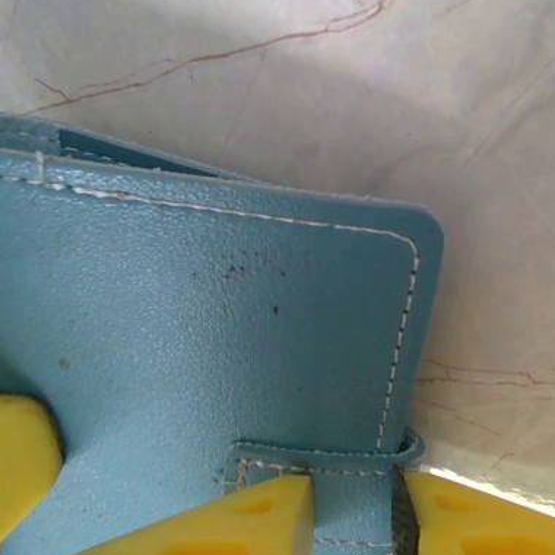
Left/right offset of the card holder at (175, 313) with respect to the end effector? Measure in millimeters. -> That's 25 millimeters to the left.
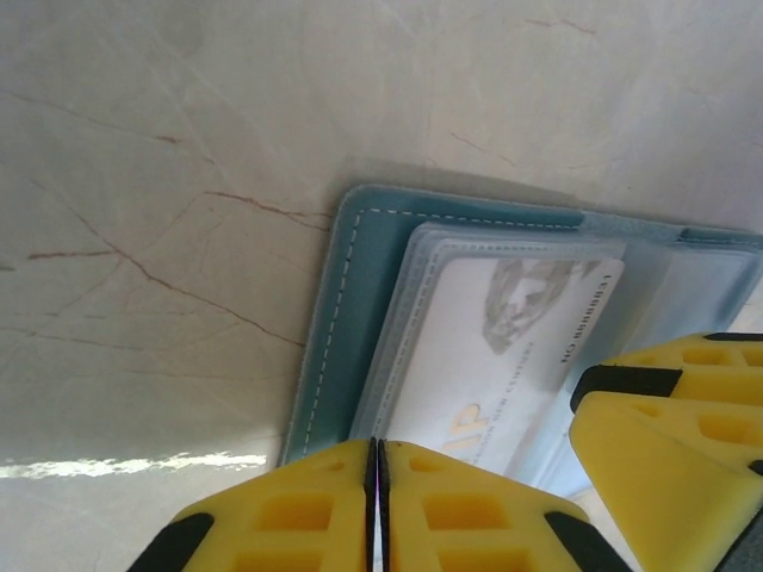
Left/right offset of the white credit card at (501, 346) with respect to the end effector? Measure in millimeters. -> That's 26 millimeters to the right.
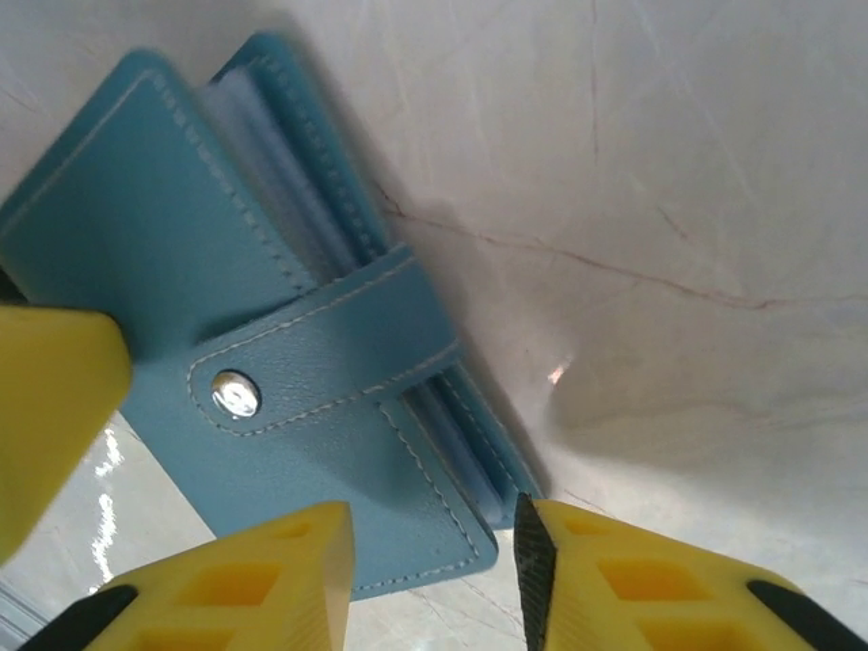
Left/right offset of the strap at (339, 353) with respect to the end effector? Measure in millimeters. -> That's 16 millimeters to the left.
